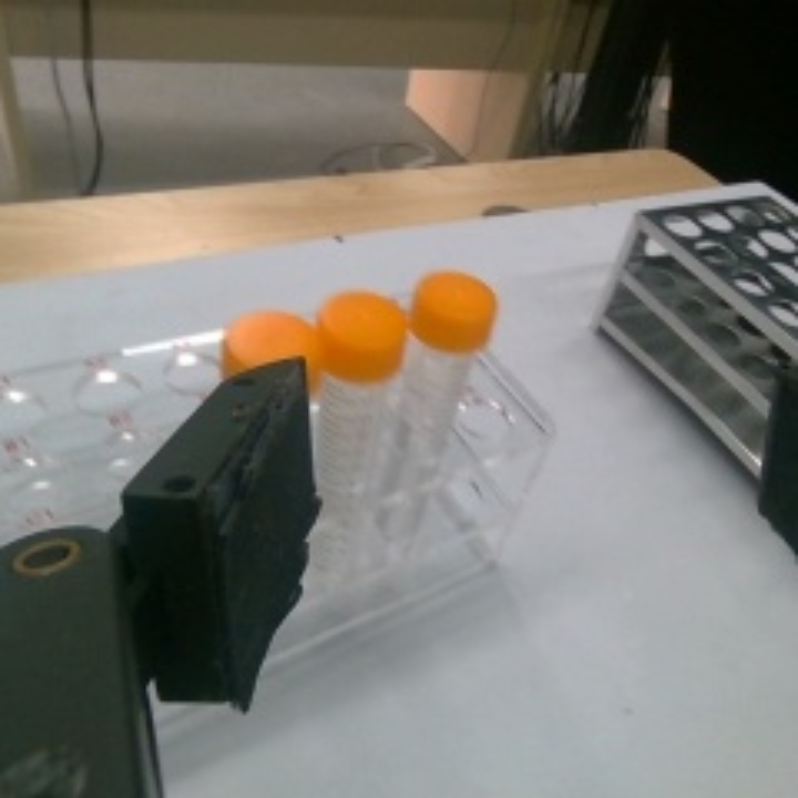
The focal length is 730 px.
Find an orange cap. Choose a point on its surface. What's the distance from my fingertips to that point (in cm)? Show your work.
Where the fingertips would meet: pixel (529, 412), depth ≈ 11.2 cm
Orange cap: pixel (453, 304), depth ≈ 17.4 cm
Forward = object depth − fingertip depth = 17.4 − 11.2 = 6.2 cm
Right of the fingertips ≈ -1.3 cm
Down from the fingertips ≈ -2.5 cm
Distance = √(forward² + right² + down²) = √(6.2² + (-1.3)² + (-2.5)²) = 6.8 cm
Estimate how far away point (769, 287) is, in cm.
31.9
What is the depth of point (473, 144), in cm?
194.5
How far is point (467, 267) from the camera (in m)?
0.41
